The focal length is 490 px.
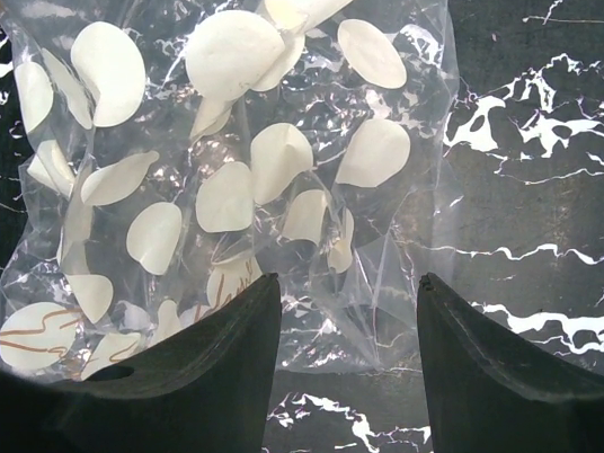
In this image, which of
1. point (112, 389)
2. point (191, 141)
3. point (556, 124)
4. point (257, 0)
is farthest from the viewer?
point (556, 124)

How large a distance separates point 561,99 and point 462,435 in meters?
0.203

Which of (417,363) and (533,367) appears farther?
(417,363)

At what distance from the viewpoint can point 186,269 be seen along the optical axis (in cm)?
18.3

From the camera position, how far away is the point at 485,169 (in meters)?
0.236

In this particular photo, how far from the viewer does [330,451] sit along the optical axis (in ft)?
0.837

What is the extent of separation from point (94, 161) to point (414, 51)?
4.38 inches

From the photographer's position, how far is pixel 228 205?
172 millimetres

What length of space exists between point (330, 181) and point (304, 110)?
2.7 centimetres

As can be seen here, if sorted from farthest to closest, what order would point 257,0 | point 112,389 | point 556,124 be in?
point 556,124
point 257,0
point 112,389

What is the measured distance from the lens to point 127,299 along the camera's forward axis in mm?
200

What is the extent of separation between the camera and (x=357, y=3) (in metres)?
0.160

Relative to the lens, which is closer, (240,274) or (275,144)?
(275,144)

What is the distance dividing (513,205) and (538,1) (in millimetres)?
102

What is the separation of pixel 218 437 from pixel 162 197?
11.4 centimetres

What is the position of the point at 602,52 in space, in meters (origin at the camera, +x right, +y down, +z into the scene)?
(0.149, -0.087, 0.226)

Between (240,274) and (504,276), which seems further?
(504,276)

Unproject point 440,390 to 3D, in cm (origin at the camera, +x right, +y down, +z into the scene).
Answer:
(3.1, 3.6, 10.6)

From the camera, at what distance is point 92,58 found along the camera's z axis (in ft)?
0.481

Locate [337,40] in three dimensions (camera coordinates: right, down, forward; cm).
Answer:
(1.1, -5.9, 15.4)

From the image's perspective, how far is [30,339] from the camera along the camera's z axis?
0.725 feet

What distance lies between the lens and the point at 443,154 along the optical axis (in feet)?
0.778

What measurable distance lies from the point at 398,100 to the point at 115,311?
5.42 inches
